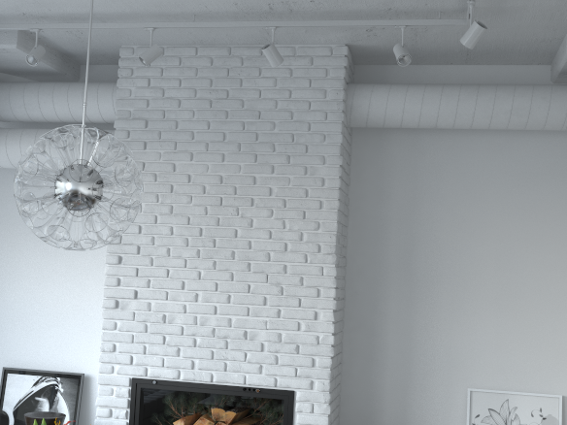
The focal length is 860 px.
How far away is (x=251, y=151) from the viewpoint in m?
6.00

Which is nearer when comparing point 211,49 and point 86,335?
point 211,49

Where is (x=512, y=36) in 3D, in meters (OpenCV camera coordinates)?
(1.47, -1.13, 5.58)

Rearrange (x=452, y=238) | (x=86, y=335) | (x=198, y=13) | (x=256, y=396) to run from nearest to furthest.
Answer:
(x=198, y=13) → (x=256, y=396) → (x=452, y=238) → (x=86, y=335)

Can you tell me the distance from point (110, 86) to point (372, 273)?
2387 millimetres

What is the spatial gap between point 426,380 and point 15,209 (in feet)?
11.5

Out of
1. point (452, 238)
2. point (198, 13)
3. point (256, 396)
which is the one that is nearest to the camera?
point (198, 13)

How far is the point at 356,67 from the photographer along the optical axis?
256 inches

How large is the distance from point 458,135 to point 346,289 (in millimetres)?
1401

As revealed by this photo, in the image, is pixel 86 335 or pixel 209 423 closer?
pixel 209 423

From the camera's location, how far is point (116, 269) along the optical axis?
609 cm

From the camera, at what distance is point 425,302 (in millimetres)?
6278

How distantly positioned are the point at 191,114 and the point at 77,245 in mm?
2597

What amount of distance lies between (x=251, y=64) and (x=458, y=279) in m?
2.14

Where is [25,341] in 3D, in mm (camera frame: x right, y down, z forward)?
(-2055, 1025, 6815)

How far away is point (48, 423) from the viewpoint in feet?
19.0

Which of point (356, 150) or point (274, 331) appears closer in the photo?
point (274, 331)

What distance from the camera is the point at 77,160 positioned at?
11.5 ft

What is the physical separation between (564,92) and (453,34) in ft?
2.83

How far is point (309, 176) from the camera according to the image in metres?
5.91

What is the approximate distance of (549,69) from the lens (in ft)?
20.5

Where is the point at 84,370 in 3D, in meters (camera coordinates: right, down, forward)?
(-1.55, 1.23, 6.70)

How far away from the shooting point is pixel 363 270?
20.9 feet
